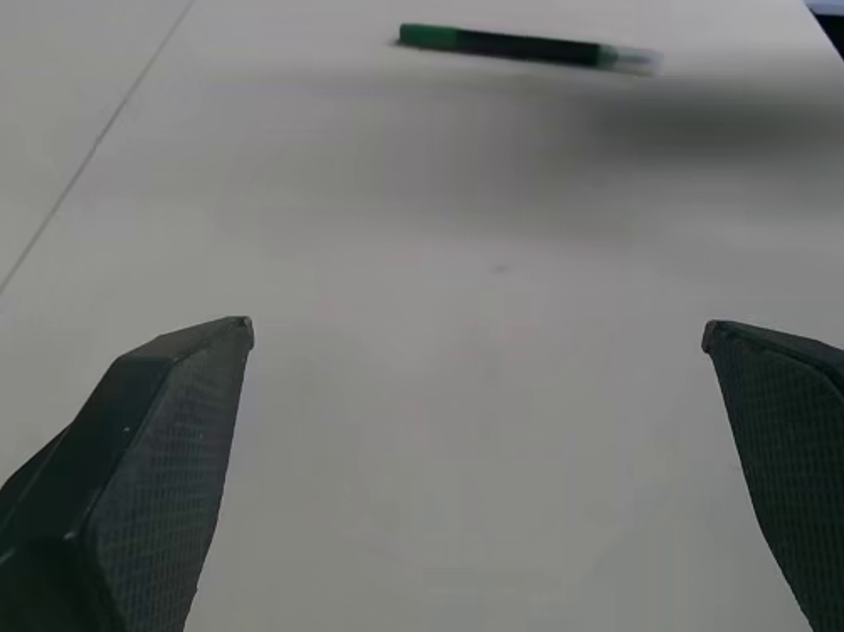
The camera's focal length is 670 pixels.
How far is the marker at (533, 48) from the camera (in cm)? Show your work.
Actual size ~ 13.8 cm
Endpoints: (401, 33), (658, 63)
Apparent size = sqrt((658 - 401)**2 + (63 - 33)**2) = 259 px
Distance = focal length * actual size / apparent size = 670 * 13.8 / 259 = 35.7 cm
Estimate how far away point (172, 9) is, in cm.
41.1
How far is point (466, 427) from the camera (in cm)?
20.0
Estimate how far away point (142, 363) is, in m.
0.074
